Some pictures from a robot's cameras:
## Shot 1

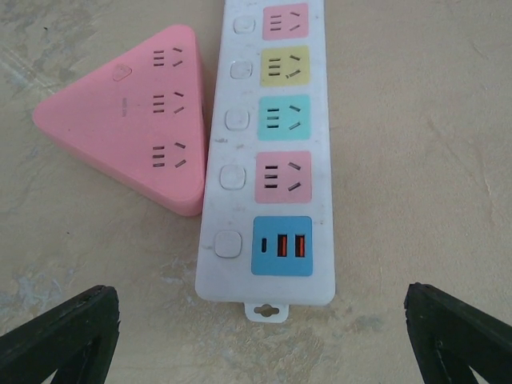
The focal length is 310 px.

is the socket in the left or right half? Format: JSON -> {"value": "left"}
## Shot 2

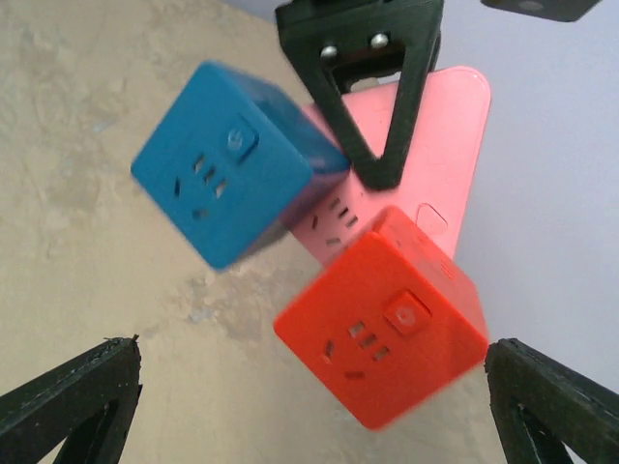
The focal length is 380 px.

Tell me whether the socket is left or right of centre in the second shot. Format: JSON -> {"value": "right"}
